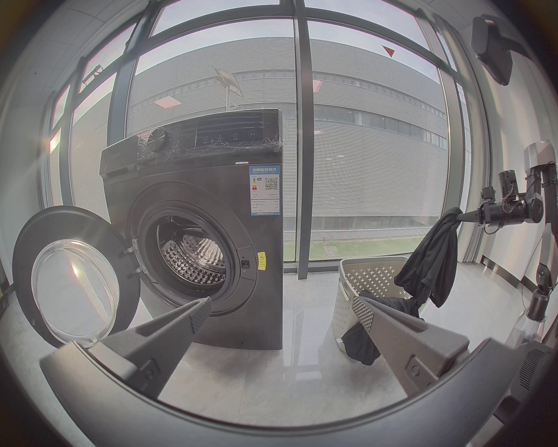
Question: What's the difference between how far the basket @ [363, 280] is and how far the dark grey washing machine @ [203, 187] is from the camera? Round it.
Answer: How much farther the basket @ [363, 280] is than the dark grey washing machine @ [203, 187] from the camera: 31 centimetres.

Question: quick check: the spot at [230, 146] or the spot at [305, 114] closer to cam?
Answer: Between the spot at [230, 146] and the spot at [305, 114], the one more in the foreground is the spot at [230, 146].

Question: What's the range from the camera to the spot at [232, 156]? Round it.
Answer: The spot at [232, 156] lies at roughly 30 centimetres from the camera.

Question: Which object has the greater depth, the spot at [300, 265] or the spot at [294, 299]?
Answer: Out of the spot at [300, 265] and the spot at [294, 299], the one further from the camera is the spot at [300, 265].

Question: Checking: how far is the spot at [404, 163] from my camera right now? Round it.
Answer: The range from the camera to the spot at [404, 163] is 91 centimetres.

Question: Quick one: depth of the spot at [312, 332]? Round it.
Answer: The spot at [312, 332] sits 63 centimetres from the camera.

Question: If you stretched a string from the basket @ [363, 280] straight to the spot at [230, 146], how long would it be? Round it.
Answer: The vector from the basket @ [363, 280] to the spot at [230, 146] has a length of 75 centimetres.

